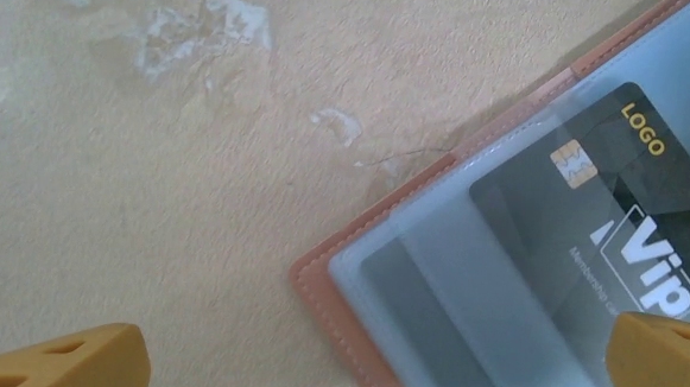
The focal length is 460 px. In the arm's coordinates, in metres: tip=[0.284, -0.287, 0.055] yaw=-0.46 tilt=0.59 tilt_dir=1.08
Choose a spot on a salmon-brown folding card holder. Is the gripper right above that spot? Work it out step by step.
Salmon-brown folding card holder: at (469, 297)
Where the gripper would land: (369, 315)
Error right in the image ≈ 0.026 m
Error up in the image ≈ 0.005 m
Image right, in the arm's axes = (cos(yaw), sin(yaw)) = (cos(-0.46), sin(-0.46)) = (0.896, -0.444)
Image up, in the arm's axes = (-sin(yaw), cos(yaw)) = (0.444, 0.896)
Move = error right × image right + error up × image up = 0.026 × (0.896, -0.444) + 0.005 × (0.444, 0.896) = (0.026, -0.007) m
Target = tip + move = (0.284, -0.287) + (0.026, -0.007) = (0.310, -0.294) m
Distance to move = √(0.026² + (-0.007)²) = 0.027 m
Lined up (within 0.02 m)? 0.027 ≥ 0.02, so no
